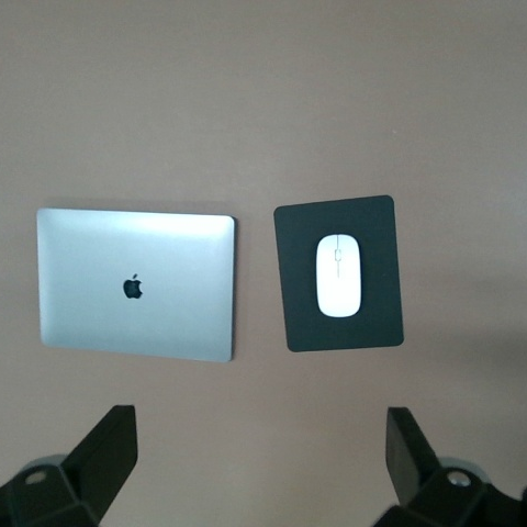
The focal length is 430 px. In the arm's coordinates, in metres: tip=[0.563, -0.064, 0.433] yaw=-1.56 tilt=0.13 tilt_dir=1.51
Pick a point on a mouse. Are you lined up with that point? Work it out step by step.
Mouse: at (339, 284)
Spot straight below the gripper: (319, 289)
Error right in the picture ≈ 0.027 m
Error up in the picture ≈ 0.007 m
Picture right, in the arm's axes = (cos(yaw), sin(yaw)) = (cos(-1.56), sin(-1.56)) = (0.011, -1.000)
Picture up, in the arm's axes = (-sin(yaw), cos(yaw)) = (1.000, 0.011)
Move = error right × picture right + error up × picture up = 0.027 × (0.011, -1.000) + 0.007 × (1.000, 0.011) = (0.007, -0.027) m
Goal = tip + move = (0.563, -0.064) + (0.007, -0.027) = (0.570, -0.091) m
Length of the move = √(0.007² + (-0.027)²) = 0.028 m
Lined up (within 0.02 m)? 0.028 ≥ 0.02, so no
